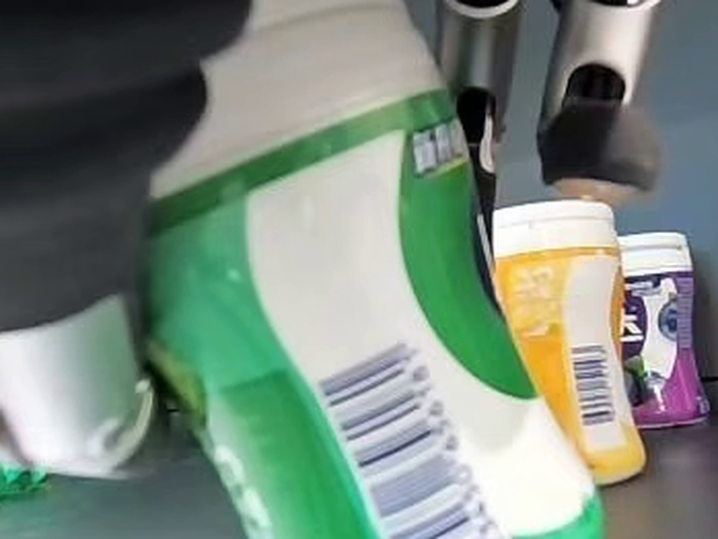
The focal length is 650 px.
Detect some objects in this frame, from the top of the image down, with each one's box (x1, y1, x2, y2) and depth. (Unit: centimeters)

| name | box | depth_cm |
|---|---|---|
| yellow bottle | [494, 200, 646, 486] | 20.3 |
| purple bottle | [619, 232, 710, 428] | 29.7 |

